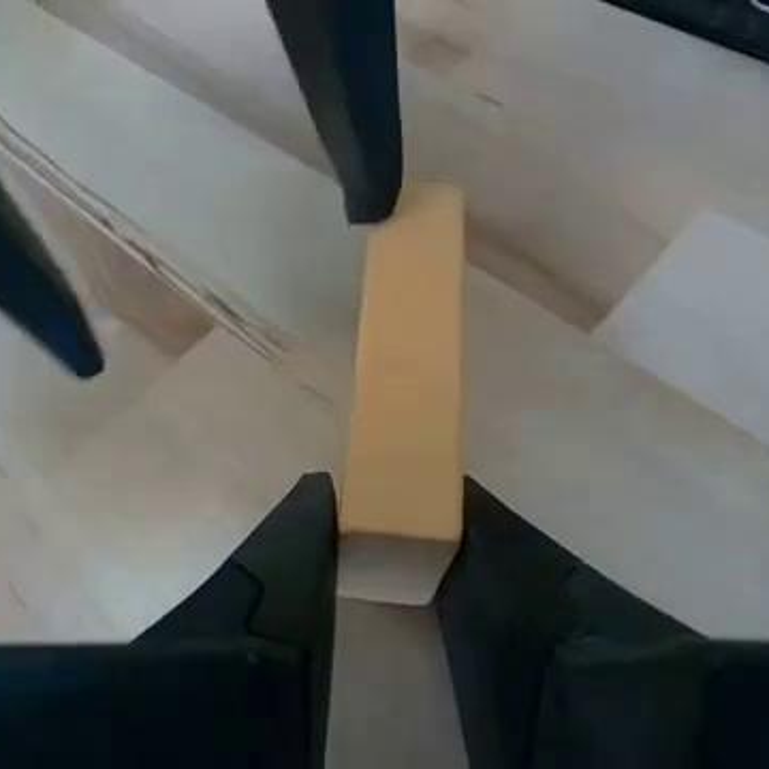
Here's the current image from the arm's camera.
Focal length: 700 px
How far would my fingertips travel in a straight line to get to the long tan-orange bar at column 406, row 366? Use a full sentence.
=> The straight-line distance between the gripper tips and the long tan-orange bar at column 406, row 366 is 2.6 centimeters.
